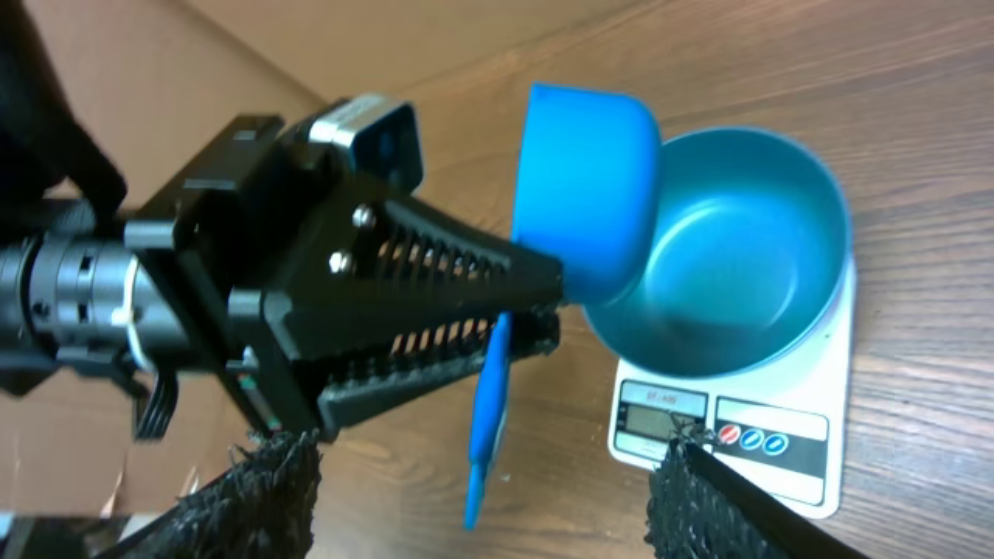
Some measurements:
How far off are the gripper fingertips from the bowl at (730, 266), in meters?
0.324

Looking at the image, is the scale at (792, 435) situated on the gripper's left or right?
right

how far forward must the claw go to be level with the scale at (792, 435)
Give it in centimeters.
17.9

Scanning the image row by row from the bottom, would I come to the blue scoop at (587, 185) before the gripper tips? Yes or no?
No.

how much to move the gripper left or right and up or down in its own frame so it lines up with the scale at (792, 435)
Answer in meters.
0.191 right, then 0.154 down

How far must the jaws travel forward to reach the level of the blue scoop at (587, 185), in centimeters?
8.8

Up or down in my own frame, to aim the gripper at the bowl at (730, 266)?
down

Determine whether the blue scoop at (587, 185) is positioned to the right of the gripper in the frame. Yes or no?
Yes.

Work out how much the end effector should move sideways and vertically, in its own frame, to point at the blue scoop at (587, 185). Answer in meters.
0.030 right, then 0.031 up

